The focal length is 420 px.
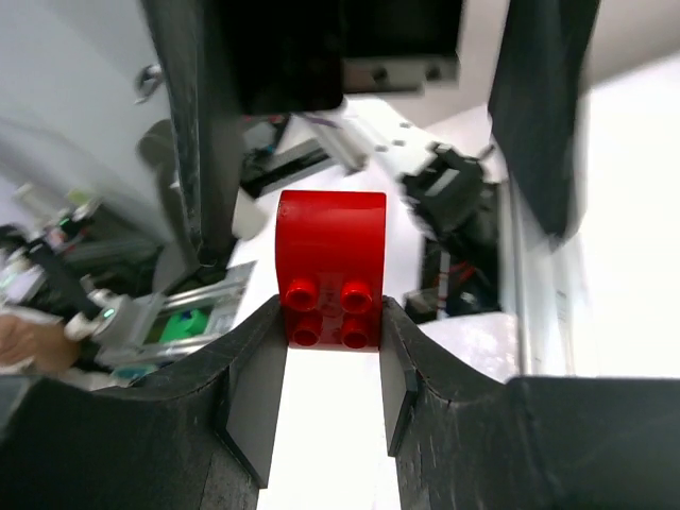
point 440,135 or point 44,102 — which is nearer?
point 440,135

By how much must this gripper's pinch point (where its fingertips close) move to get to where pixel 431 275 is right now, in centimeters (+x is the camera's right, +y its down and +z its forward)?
(11.7, 1.3, 41.3)

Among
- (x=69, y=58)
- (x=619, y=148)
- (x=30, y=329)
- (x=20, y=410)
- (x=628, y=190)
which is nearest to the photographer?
(x=20, y=410)

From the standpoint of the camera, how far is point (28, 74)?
2.169 metres

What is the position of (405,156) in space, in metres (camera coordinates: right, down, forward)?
(0.059, -0.101, 0.444)

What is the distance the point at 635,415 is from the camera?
32mm

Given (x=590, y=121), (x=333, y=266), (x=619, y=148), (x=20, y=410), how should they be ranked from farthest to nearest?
(x=590, y=121) → (x=619, y=148) → (x=333, y=266) → (x=20, y=410)

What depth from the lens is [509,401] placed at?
36mm

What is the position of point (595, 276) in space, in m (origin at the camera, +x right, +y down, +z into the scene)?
(0.253, 0.025, 0.425)

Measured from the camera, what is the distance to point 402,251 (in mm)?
620

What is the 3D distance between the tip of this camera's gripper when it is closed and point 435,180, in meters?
0.317

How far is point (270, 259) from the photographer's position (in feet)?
2.668

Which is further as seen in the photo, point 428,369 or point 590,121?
point 590,121

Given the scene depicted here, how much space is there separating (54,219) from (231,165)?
2971 mm

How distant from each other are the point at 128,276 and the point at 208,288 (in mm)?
2346

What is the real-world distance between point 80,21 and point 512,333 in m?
2.608

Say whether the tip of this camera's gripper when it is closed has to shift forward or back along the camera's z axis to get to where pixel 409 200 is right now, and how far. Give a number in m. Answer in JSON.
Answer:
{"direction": "forward", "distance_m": 0.295}

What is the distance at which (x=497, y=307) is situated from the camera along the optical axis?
1.526ft

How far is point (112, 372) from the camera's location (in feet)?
3.063

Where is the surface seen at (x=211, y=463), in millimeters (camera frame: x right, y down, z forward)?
(-22, 34, 67)

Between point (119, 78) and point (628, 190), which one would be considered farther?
point (119, 78)

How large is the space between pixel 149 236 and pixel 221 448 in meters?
3.179

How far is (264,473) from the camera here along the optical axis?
103mm

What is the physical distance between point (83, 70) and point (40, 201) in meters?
0.827

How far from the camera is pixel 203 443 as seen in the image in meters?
0.062

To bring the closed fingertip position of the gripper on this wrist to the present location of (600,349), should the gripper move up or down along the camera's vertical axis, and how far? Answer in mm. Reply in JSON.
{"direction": "down", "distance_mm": 71}

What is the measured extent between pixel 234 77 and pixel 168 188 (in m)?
2.099
